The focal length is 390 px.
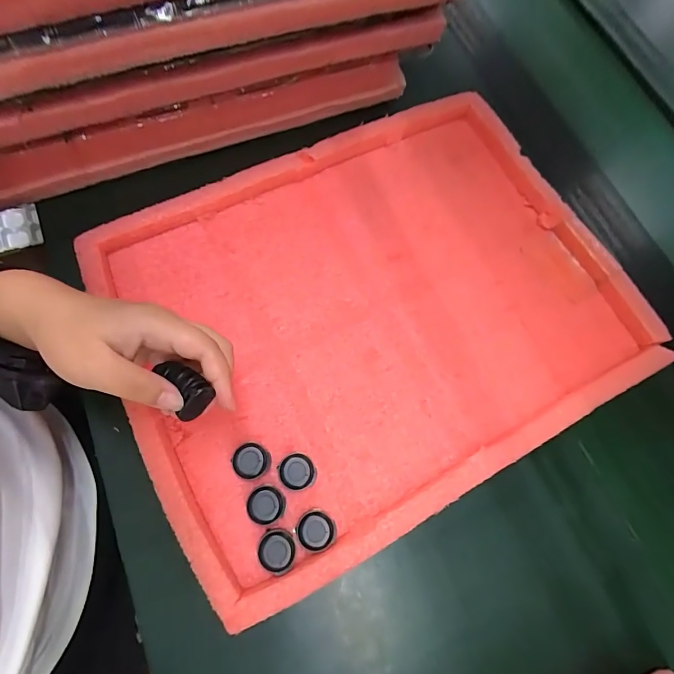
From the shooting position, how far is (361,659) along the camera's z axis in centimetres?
30.6

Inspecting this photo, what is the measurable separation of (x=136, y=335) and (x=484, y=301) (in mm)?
314

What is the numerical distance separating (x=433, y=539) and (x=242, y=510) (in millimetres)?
164

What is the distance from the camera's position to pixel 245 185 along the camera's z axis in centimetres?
39.6

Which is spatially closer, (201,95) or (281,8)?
(281,8)

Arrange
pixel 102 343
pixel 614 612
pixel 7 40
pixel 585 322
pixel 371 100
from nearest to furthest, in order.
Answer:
pixel 102 343, pixel 7 40, pixel 614 612, pixel 585 322, pixel 371 100

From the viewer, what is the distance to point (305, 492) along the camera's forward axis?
0.323 meters

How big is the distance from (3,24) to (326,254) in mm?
291

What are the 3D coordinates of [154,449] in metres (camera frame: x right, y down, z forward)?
(-0.146, 0.090, 0.306)

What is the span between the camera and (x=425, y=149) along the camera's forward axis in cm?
44.3

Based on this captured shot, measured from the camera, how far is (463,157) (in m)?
0.443

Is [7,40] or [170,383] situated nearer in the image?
[170,383]

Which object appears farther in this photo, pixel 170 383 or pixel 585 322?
pixel 585 322

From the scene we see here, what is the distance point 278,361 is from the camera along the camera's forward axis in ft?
1.169

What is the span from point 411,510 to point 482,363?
0.492 ft

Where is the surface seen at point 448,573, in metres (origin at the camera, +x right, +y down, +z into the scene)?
(0.092, 0.197, 0.325)

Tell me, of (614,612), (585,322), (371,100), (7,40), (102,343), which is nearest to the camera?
(102,343)

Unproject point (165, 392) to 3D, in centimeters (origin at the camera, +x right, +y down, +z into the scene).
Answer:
(-10.7, 3.5, 24.0)

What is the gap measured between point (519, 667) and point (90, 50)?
22.65 inches

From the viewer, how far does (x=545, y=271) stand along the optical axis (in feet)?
1.350

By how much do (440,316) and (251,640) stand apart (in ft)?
1.052

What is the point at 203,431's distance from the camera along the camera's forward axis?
331 mm

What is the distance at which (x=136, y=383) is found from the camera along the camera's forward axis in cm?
23.2
